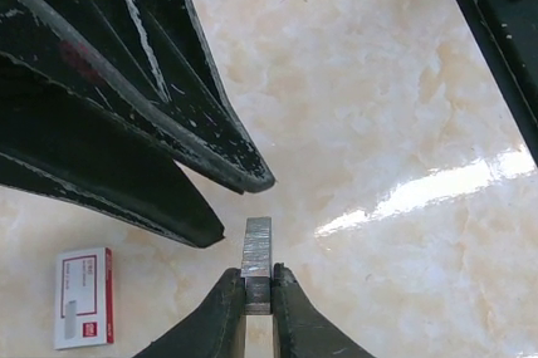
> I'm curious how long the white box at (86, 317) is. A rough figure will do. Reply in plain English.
Lengthwise, the white box at (86, 317) comes in at around 0.07 metres.
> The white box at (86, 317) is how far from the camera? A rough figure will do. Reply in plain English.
The camera depth at the white box at (86, 317) is 0.34 metres.
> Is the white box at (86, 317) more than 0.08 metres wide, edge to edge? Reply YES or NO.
NO
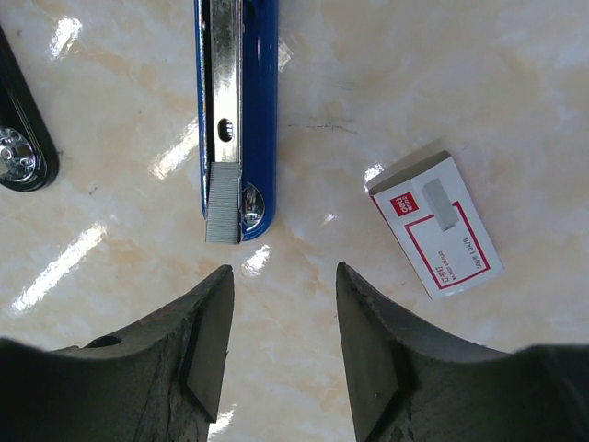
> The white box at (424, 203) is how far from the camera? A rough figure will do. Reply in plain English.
The camera depth at the white box at (424, 203) is 0.17 metres.
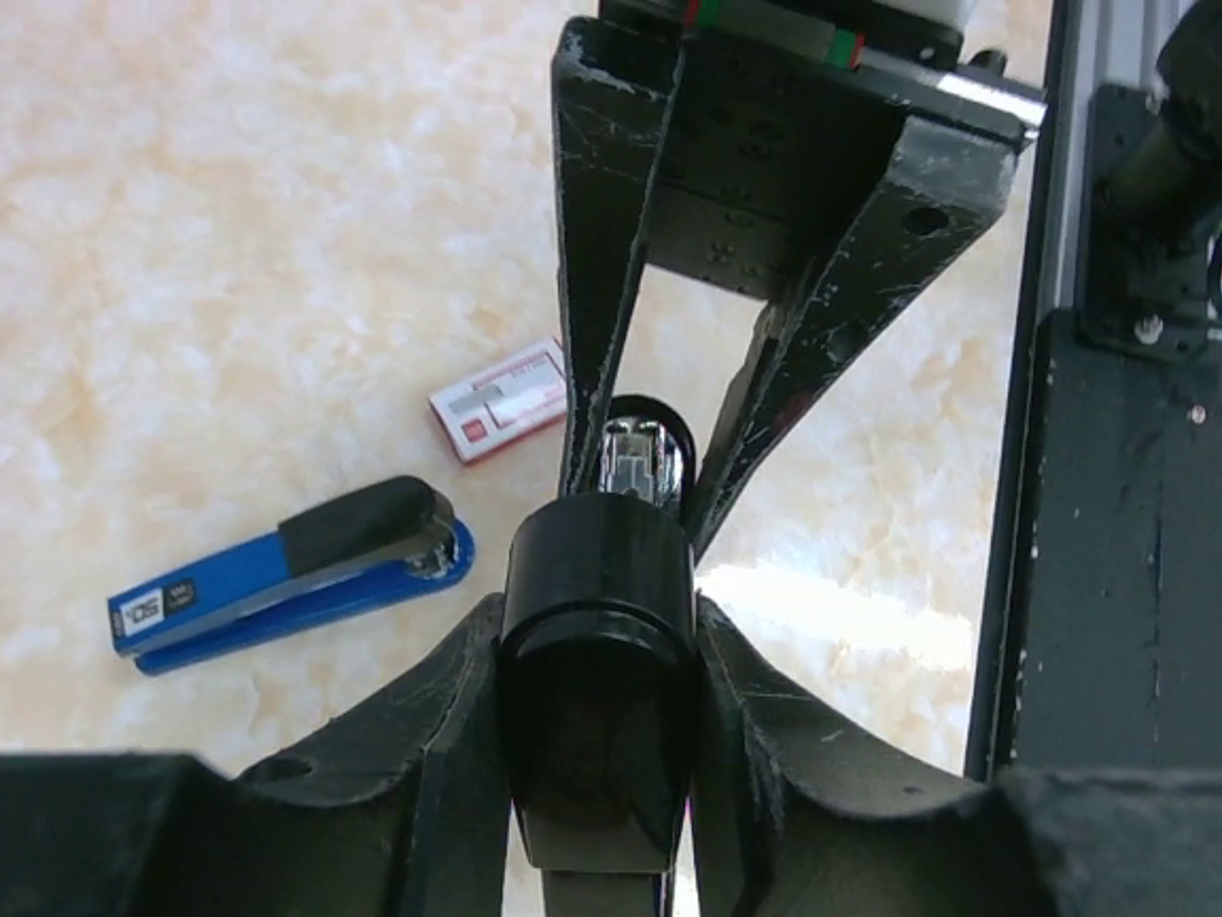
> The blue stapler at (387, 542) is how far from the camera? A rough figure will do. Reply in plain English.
The camera depth at the blue stapler at (387, 542) is 0.32 metres.
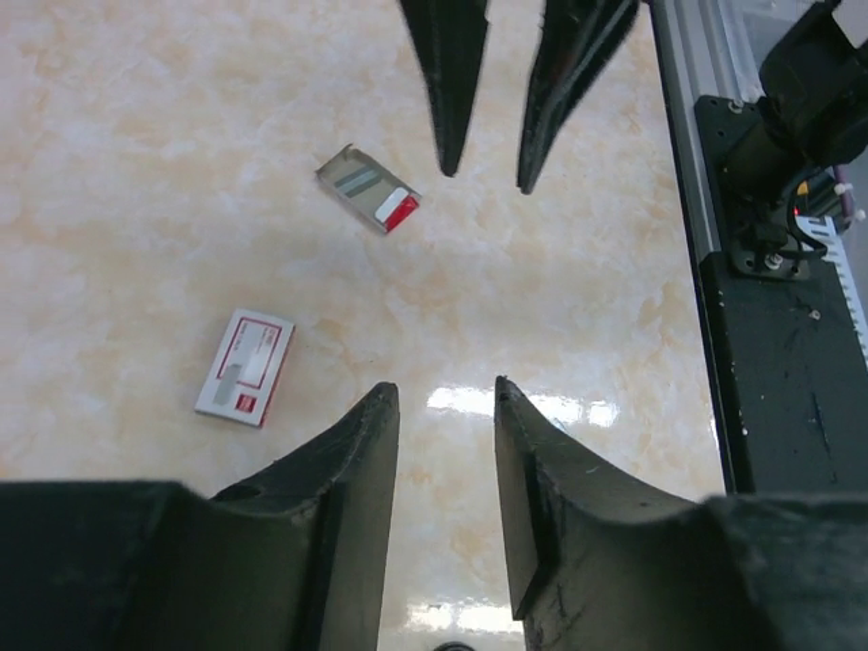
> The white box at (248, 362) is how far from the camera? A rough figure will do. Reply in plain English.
The camera depth at the white box at (248, 362) is 0.32 metres.
